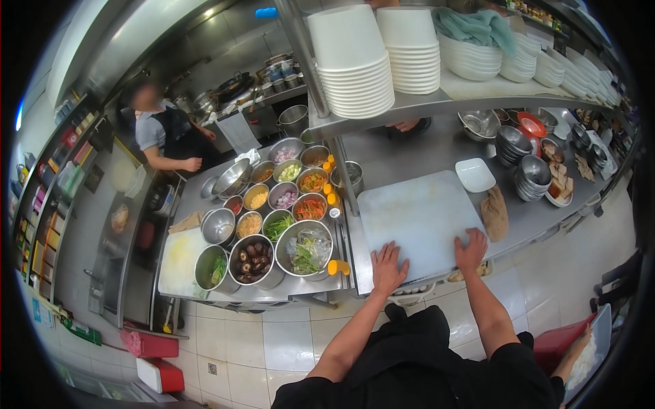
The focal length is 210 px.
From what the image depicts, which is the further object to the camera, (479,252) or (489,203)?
(489,203)

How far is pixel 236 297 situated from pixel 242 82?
180.0 centimetres

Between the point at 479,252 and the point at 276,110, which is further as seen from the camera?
the point at 276,110

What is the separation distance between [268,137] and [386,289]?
1.667m

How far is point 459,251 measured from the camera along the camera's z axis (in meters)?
0.490

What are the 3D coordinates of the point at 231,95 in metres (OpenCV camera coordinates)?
(-0.896, -0.965, 1.602)

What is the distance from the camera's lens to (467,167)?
2.115ft

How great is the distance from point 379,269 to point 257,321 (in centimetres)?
122.6

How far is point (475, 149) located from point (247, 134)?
1781 mm

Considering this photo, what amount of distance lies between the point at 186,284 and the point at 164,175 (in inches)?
62.73

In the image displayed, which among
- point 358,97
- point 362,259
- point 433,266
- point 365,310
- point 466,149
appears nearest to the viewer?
point 358,97

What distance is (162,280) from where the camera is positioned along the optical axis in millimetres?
732

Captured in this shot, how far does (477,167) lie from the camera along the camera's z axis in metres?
0.630

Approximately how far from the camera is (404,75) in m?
0.345

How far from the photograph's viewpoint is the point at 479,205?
59.8 cm

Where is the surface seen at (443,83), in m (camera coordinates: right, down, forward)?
(0.273, -0.277, 0.385)

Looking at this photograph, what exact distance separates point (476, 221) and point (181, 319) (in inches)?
83.79

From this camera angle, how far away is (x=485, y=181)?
1.963ft

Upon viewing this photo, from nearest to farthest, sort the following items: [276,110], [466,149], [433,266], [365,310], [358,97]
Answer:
1. [358,97]
2. [365,310]
3. [433,266]
4. [466,149]
5. [276,110]

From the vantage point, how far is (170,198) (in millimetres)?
1541

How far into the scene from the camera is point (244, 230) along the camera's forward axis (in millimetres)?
717

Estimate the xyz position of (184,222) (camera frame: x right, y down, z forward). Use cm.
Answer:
(-76.0, 12.2, 90.6)

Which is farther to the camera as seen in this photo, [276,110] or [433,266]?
[276,110]
